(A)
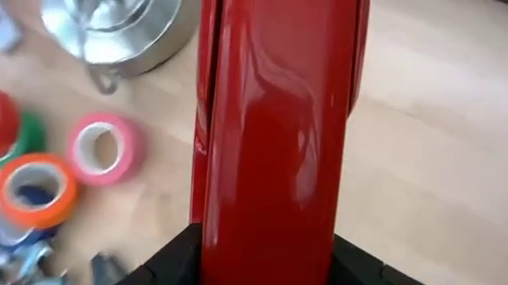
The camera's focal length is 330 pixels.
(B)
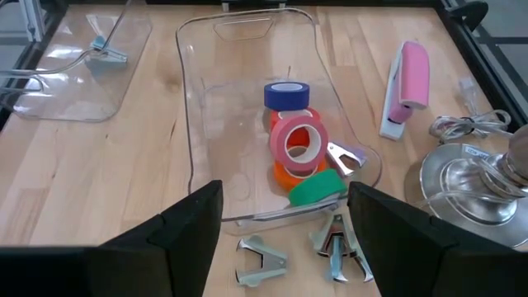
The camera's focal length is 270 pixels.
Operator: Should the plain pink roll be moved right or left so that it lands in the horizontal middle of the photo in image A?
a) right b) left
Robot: a
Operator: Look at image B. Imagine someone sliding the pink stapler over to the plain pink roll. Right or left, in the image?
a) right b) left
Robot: b
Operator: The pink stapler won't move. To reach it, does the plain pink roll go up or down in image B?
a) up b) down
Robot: a
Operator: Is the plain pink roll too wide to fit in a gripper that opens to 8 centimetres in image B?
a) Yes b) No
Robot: b
